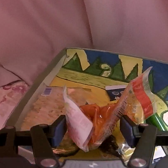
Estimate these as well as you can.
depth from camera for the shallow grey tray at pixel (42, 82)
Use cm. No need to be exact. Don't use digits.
twenty-six centimetres
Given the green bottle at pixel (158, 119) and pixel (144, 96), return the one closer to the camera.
pixel (144, 96)
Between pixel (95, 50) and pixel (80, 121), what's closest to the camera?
pixel (80, 121)
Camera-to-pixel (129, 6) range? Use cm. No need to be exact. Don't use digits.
thirty-one centimetres
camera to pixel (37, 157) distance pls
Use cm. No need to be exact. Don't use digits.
six centimetres
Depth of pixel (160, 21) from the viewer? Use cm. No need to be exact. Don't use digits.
thirty-one centimetres
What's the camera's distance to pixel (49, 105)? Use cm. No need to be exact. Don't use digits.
twenty-one centimetres
